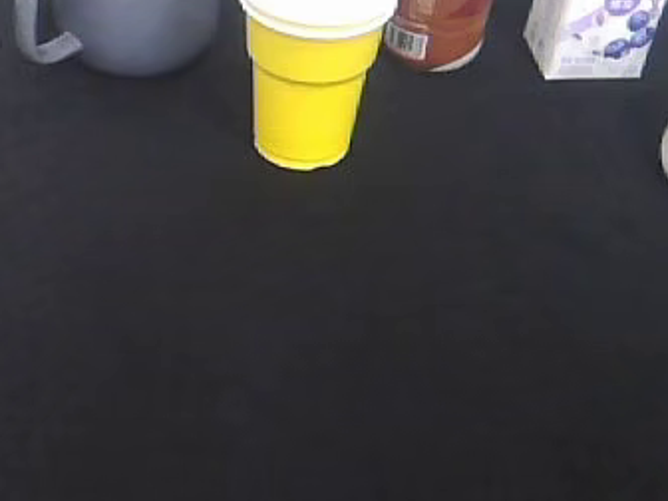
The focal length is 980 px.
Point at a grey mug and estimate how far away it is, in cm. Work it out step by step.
Pixel: (120, 8)
Edge pixels: (14, 14), (217, 14)
Size in the image = 217 - 14 = 203 px
Real size ~ 11.1 cm
Distance from the camera = focal length * real size / size in the image = 980 * 11.1 / 203 = 53.6 cm
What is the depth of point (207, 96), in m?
0.52
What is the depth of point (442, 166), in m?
0.48
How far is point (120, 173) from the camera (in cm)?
47.1
